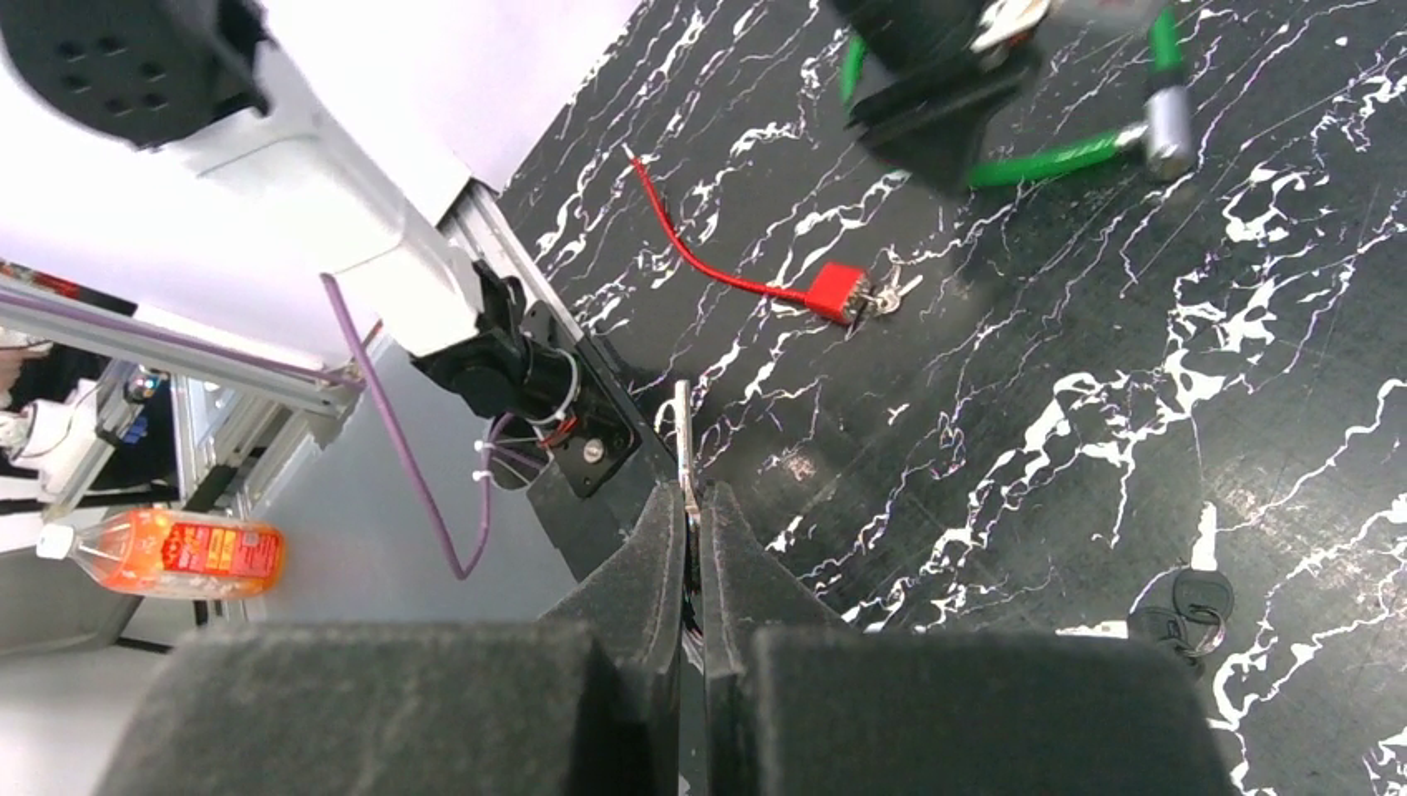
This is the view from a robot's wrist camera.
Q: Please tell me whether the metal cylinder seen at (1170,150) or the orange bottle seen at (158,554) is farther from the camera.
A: the orange bottle
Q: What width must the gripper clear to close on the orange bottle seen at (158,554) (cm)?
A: 8.6 centimeters
